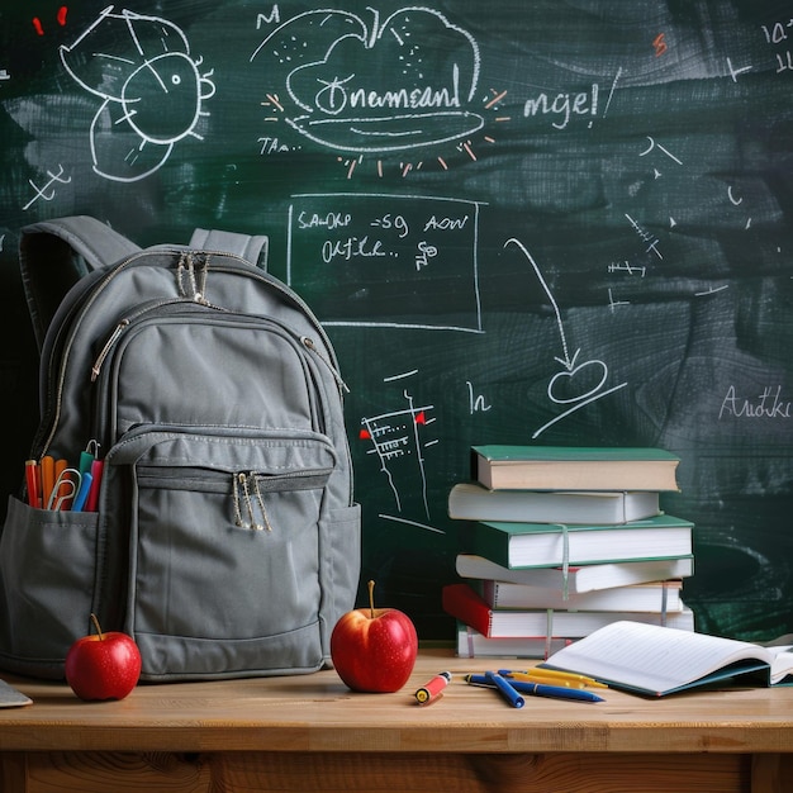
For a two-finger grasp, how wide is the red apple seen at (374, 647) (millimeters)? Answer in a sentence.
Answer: The real width of the red apple seen at (374, 647) is roughly 73 millimeters.
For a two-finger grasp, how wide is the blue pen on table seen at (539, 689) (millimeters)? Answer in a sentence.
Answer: The real width of the blue pen on table seen at (539, 689) is roughly 11 millimeters.
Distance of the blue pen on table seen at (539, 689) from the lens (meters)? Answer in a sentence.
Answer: The camera is separated from the blue pen on table seen at (539, 689) by 1.349 meters.
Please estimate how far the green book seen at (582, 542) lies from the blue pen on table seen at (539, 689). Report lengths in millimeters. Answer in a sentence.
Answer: The distance of the green book seen at (582, 542) from the blue pen on table seen at (539, 689) is about 178 millimeters.
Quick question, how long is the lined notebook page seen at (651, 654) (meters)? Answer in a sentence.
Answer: The longest side of the lined notebook page seen at (651, 654) is approximately 0.191 meters.
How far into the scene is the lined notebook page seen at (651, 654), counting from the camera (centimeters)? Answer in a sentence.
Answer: The lined notebook page seen at (651, 654) is at a depth of 139.3 centimeters.
